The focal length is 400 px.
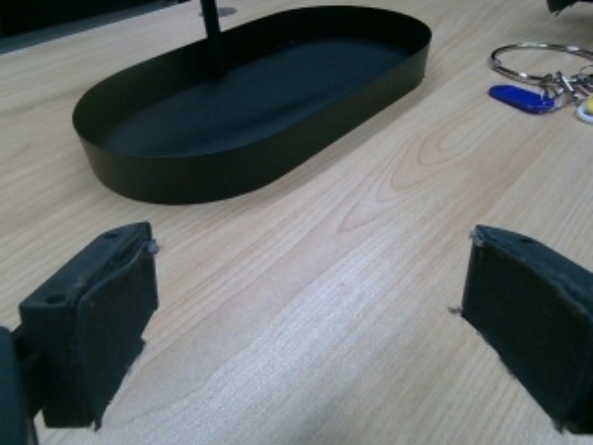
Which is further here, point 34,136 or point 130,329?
point 34,136

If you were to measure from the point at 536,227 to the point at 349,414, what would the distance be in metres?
0.14

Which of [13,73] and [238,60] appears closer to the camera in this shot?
[238,60]

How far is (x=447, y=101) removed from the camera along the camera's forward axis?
30.5 centimetres

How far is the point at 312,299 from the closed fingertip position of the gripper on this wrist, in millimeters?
67

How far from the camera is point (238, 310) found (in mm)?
170

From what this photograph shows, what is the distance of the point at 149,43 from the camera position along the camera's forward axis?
44.2 cm

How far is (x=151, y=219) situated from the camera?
0.21 meters

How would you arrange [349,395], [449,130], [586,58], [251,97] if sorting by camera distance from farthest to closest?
[586,58] → [251,97] → [449,130] → [349,395]

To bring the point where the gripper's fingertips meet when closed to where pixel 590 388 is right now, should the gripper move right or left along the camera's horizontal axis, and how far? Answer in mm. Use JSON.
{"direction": "right", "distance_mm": 44}

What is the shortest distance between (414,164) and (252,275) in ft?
0.41

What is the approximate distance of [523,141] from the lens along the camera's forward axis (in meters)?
0.26

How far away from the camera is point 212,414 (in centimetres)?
13.8

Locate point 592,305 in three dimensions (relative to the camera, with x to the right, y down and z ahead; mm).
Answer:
(46, 13, 66)

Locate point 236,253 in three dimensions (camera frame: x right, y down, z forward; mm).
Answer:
(-30, 15, 195)

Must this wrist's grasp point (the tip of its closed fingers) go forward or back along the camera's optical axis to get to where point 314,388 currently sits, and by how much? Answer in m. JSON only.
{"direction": "forward", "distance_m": 0.032}

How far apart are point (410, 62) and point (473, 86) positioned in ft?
0.21

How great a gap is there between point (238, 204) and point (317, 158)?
6.3cm

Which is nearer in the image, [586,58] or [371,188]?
[371,188]

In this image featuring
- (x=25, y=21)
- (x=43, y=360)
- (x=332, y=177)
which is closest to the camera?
(x=43, y=360)

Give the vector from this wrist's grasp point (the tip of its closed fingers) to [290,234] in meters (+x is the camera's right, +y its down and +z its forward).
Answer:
(-0.006, 0.000, 0.091)

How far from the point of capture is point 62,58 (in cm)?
42.0

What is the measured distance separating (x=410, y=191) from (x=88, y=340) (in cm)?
19.3

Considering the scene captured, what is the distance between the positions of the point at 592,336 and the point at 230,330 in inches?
4.92

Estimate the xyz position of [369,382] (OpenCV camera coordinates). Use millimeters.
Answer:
(26, 58, 146)

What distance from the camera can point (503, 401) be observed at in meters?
0.14

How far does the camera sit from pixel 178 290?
17.9 centimetres
